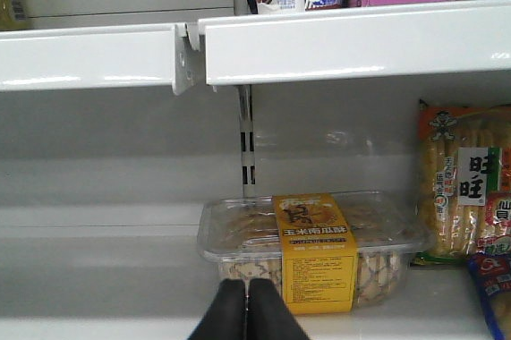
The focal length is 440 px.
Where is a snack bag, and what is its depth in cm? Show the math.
Position in the image: (469, 206)
Endpoints: (471, 254), (475, 107)
Size in the image = sqrt((475 - 471)^2 + (254 - 107)^2) = 147 px
True size ≈ 17.7 cm
Distance = focal length * true size / size in the image = 440 * 17.7 / 147 = 53.0 cm
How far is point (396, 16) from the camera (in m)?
0.201
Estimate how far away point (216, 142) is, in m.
0.614
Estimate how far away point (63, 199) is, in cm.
67.0
